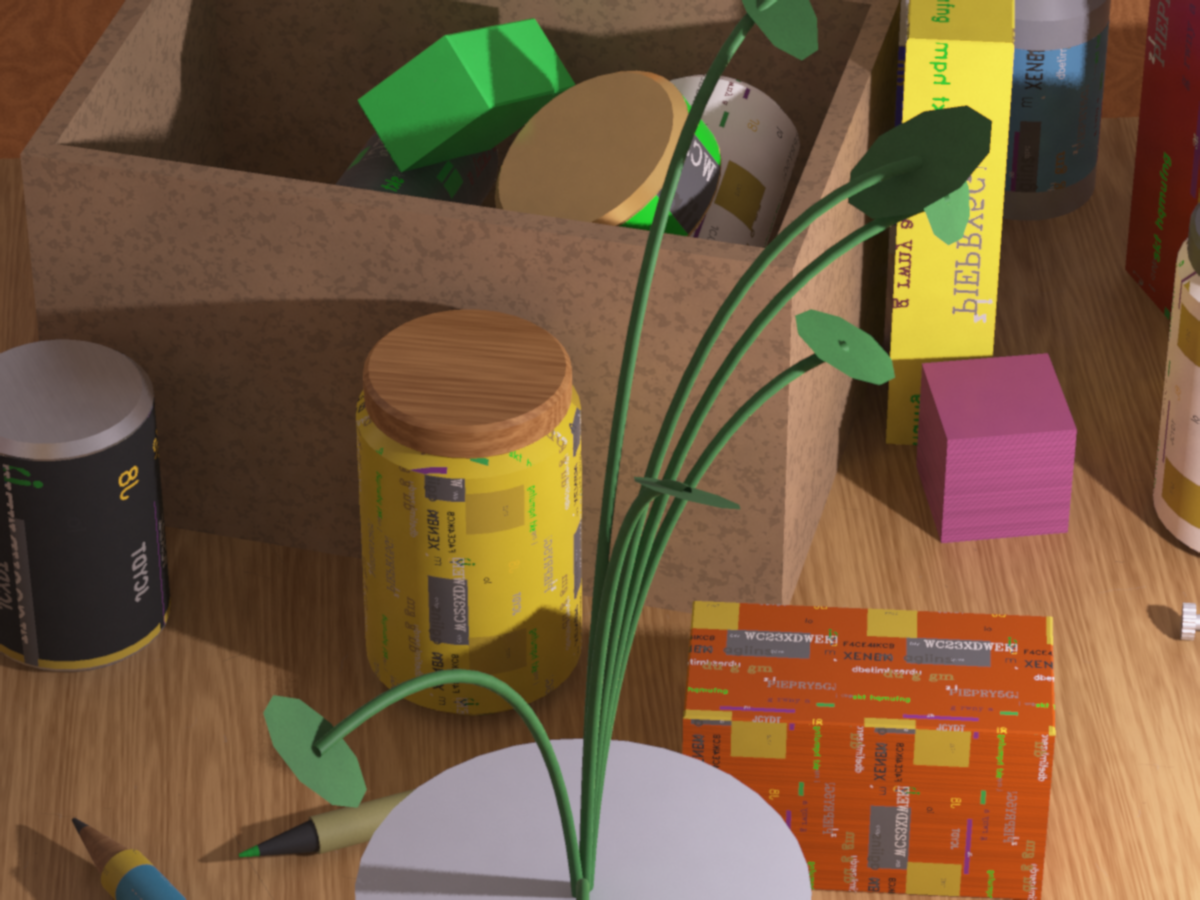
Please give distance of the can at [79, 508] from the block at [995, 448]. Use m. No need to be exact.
0.4
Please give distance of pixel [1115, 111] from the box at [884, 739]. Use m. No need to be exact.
0.8
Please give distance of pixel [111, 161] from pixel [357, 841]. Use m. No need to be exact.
0.3
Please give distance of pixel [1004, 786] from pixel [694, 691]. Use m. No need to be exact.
0.1
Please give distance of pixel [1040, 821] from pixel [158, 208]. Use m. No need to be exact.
0.4
